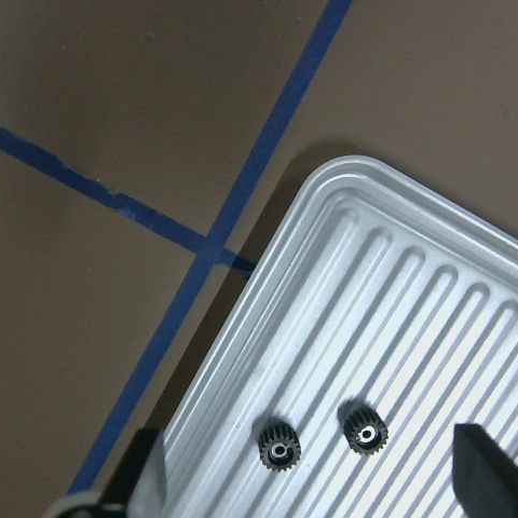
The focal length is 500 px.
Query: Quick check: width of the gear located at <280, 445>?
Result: Best guess: 2.0cm.
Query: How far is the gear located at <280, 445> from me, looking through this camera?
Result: Around 25.8cm.
